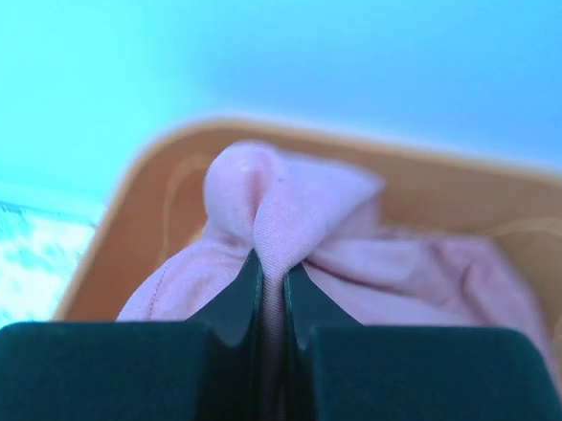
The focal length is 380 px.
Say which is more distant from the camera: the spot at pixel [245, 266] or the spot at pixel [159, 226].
The spot at pixel [159, 226]
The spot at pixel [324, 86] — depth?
26.0 centimetres
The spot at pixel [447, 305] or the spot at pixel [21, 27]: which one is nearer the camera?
The spot at pixel [21, 27]
